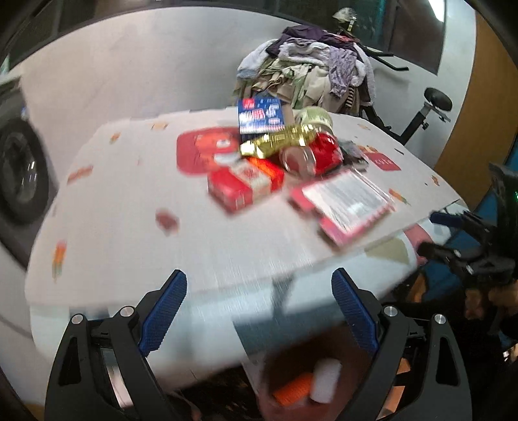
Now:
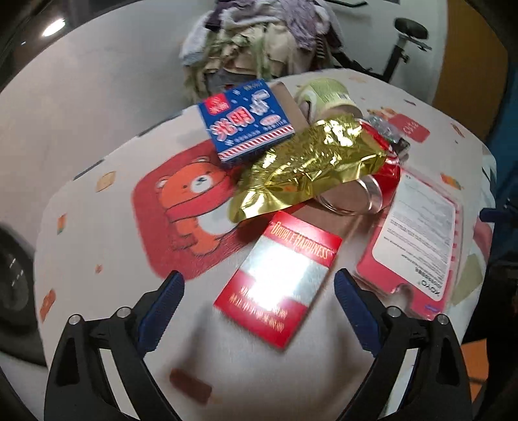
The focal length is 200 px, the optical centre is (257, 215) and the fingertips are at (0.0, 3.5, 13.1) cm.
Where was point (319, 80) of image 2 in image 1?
[313, 108]
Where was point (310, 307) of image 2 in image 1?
[256, 200]
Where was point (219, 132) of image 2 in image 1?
[243, 118]
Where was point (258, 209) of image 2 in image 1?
[249, 152]
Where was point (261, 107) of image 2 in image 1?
[272, 112]
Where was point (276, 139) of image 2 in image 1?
[273, 131]
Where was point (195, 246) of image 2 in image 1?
[208, 166]
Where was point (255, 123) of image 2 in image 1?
[265, 120]
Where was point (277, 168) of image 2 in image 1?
[265, 139]
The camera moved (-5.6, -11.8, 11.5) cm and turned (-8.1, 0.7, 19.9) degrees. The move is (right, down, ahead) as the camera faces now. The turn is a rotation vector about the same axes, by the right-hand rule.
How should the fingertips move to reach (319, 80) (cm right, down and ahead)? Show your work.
Same point in image 1: (313, 108)
Lens distortion: too large to triangulate
Depth ≈ 20.0 cm
Right of the camera ≈ 7.7 cm
Down from the camera ≈ -16.9 cm
Offset = (right, down, depth) - fingertips = (7.7, -16.9, 20.0) - (0.0, 3.5, 13.1) = (7.7, -20.4, 6.9) cm
Between the fingers? no
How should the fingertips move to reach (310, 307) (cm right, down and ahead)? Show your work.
Same point in image 1: (256, 200)
Lens distortion: large, but it mostly cancels out here
Without the rotation = (256, 200) rotated by (8.1, -0.7, -19.9) degrees = (243, 173)
Shift in y = 173 - 307 = -134 px
Pixels from centre = 173 - 215 = -42 px
Depth = (focal length · move down - pixels from centre · move ahead) / shift = (200 · (-11.8) - (-42) · 11.5) / (-134) = (-2360 - (-483)) / (-134) = -1877 / (-134) = 14.0 cm
Right of the camera ≈ 4.1 cm
Down from the camera ≈ 7.2 cm
Offset = (right, down, depth) - fingertips = (4.1, 7.2, 14.0) - (0.0, 3.5, 13.1) = (4.1, 3.7, 0.9) cm
Between the fingers? no
